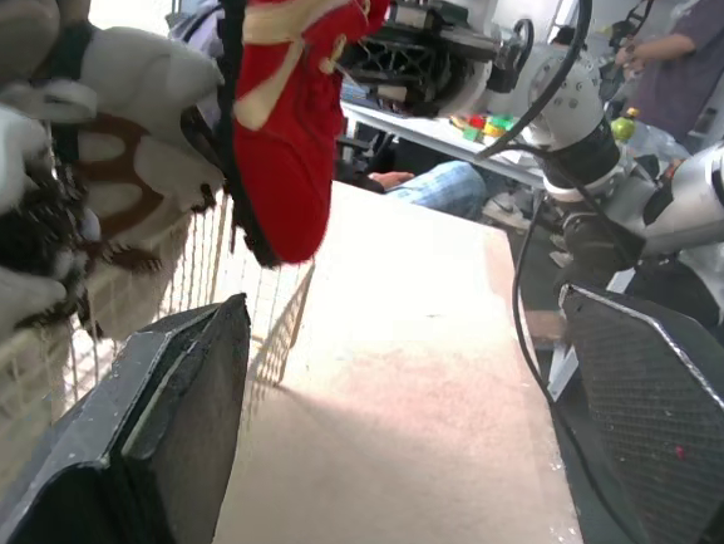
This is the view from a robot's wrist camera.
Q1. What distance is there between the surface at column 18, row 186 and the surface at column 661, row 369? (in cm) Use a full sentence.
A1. The distance from the surface at column 18, row 186 to the surface at column 661, row 369 is 13.6 centimeters.

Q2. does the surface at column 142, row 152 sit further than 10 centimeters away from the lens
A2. Yep

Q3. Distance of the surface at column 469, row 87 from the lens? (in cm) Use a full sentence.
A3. From where the picture was taken, the surface at column 469, row 87 is about 30.2 centimeters away.

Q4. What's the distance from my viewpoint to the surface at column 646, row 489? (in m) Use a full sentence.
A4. The depth of the surface at column 646, row 489 is 0.076 meters.

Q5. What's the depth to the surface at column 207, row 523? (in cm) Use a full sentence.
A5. The surface at column 207, row 523 sits 7.3 centimeters from the camera.

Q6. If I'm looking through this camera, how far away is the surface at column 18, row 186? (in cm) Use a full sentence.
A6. The surface at column 18, row 186 has a depth from the camera of 11.4 centimeters.

